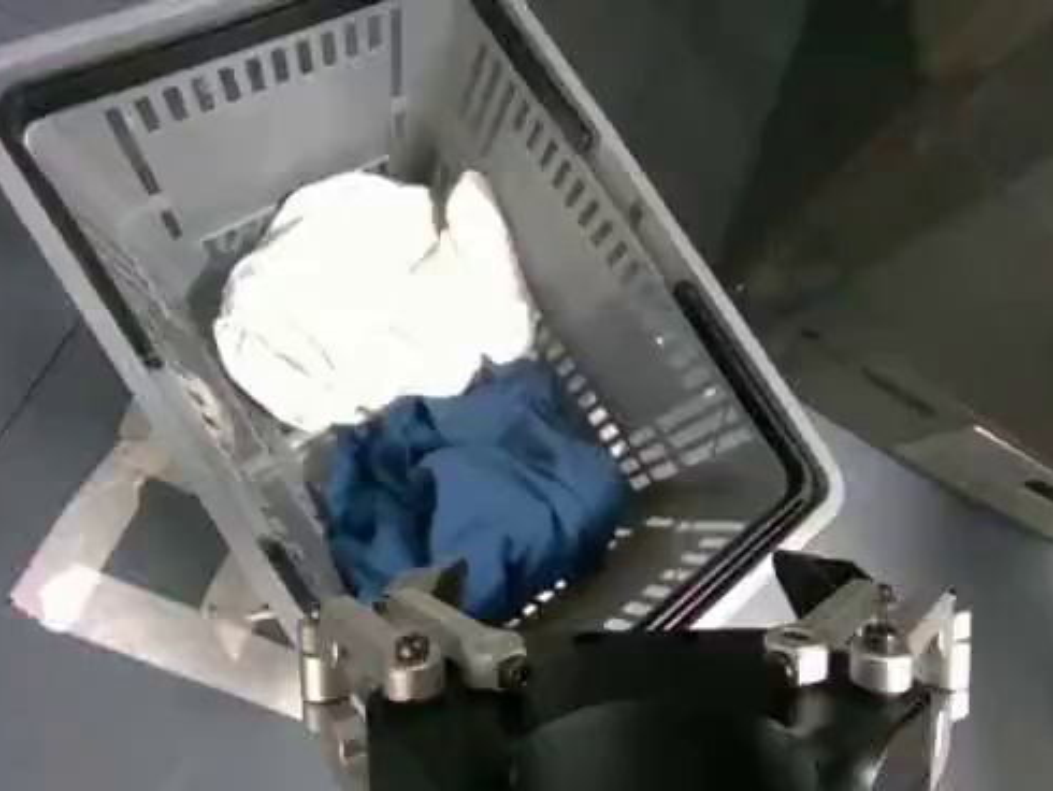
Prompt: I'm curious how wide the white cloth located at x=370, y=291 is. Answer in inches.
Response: 8.4 in.

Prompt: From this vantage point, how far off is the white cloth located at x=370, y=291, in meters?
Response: 0.518 m.

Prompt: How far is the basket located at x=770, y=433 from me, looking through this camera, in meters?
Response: 0.438 m.

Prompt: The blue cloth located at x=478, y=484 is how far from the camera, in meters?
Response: 0.462 m.

